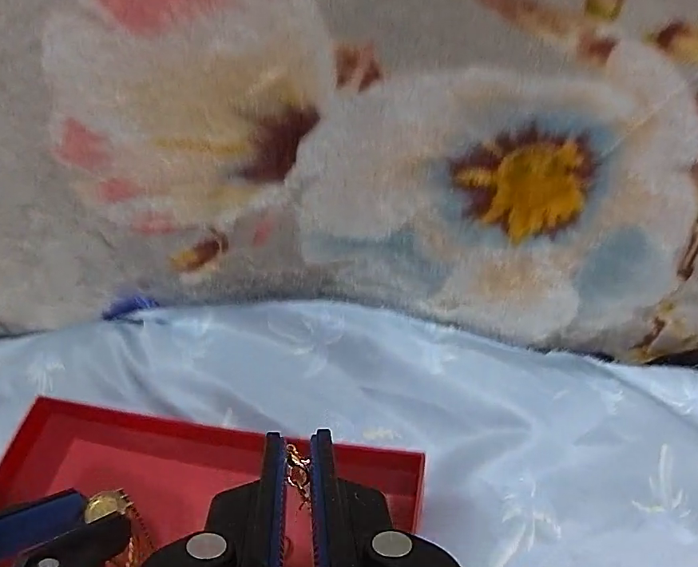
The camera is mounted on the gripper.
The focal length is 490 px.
camera distance: the surface at <688, 330> less than the surface at <276, 480>?
=> No.
i need the depth for the surface at <568, 5>
(Unit: millimetres) Number only.
=> 154
How far off is the surface at <465, 85> from whoever took this picture (millimetres)? Number only.
=> 192
